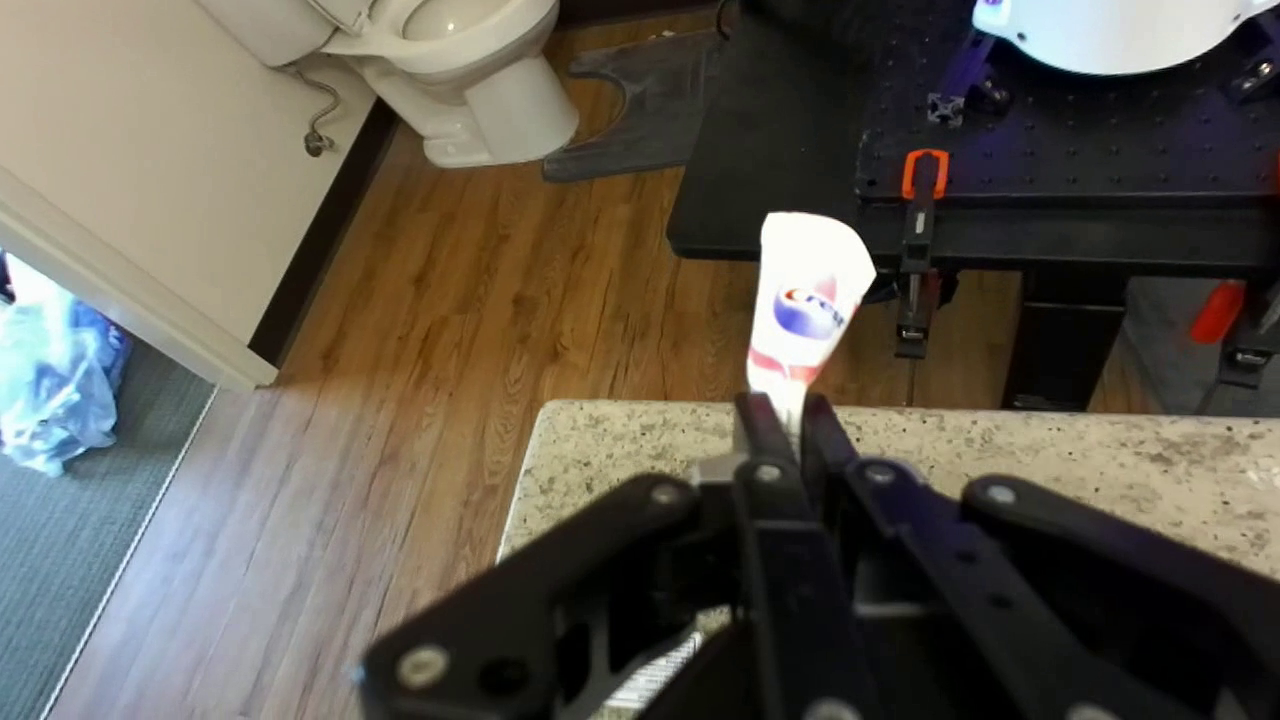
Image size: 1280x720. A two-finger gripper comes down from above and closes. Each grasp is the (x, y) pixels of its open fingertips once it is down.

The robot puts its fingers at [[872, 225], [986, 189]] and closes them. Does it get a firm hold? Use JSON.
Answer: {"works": true}

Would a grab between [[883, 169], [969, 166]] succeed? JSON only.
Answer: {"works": false, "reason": "off_balance"}

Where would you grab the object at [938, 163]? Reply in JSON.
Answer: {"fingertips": [[898, 211], [950, 211]]}

